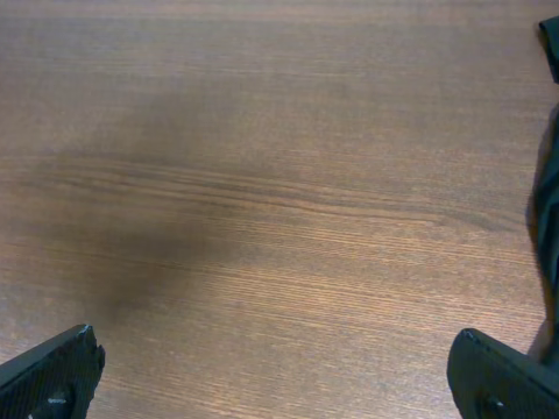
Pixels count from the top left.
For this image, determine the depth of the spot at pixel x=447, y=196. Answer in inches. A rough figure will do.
14

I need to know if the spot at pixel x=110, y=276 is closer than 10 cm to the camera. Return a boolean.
false

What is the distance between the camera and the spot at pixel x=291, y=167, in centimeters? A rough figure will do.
38

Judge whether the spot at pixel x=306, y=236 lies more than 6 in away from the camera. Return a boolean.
true

